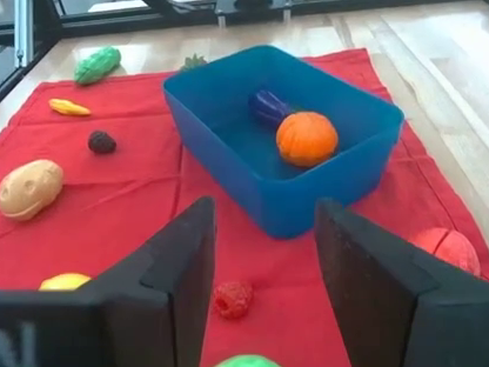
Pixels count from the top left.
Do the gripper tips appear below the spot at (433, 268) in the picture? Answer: No
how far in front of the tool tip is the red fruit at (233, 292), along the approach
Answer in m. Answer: Approx. 0.10m
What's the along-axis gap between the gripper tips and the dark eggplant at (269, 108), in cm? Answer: Approx. 29cm
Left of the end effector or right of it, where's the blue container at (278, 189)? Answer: Right
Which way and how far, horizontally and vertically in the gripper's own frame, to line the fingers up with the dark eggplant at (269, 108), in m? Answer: 0.03m right / 0.03m down
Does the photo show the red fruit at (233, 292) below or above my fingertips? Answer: Below
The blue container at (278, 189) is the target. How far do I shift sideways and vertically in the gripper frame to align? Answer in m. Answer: 0.02m right / 0.05m down
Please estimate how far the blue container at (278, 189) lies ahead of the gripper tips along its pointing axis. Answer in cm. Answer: Approx. 13cm
